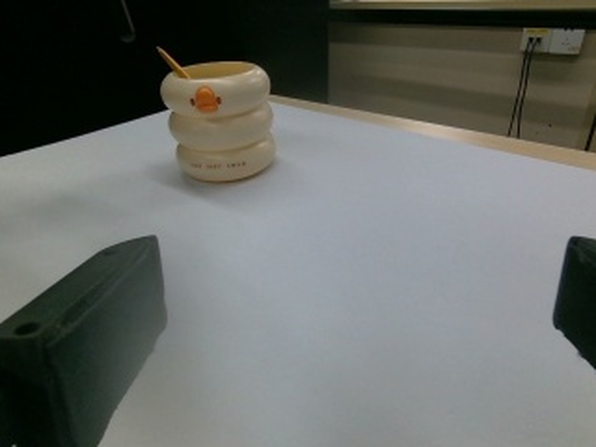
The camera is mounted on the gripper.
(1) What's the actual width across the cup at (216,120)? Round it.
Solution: Around 10 centimeters, I'd say.
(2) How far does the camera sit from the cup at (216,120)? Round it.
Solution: Depth: 36 centimeters.
